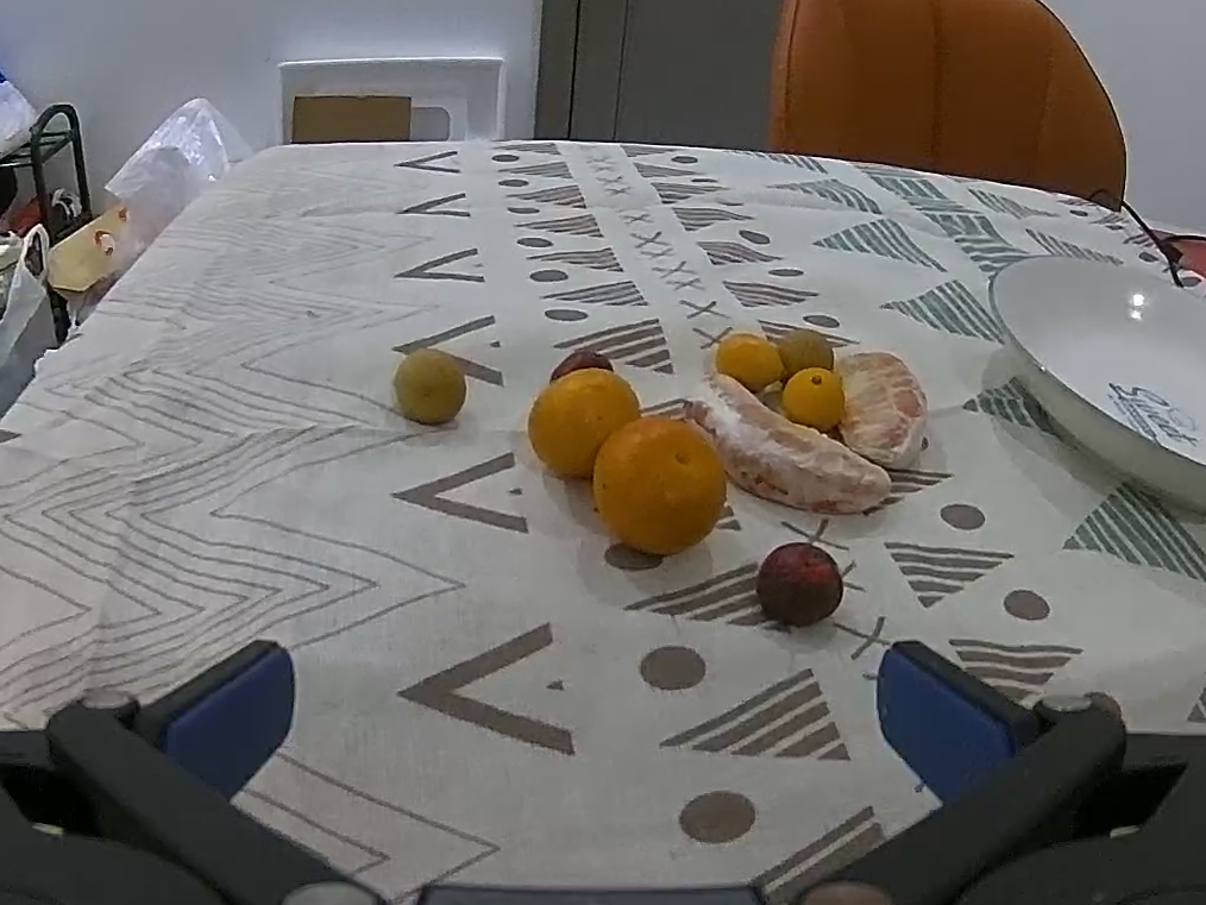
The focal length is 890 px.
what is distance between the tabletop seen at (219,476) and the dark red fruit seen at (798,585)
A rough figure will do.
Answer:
about 20 cm
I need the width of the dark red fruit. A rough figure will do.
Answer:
about 3 cm
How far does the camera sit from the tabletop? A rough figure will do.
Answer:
about 29 cm
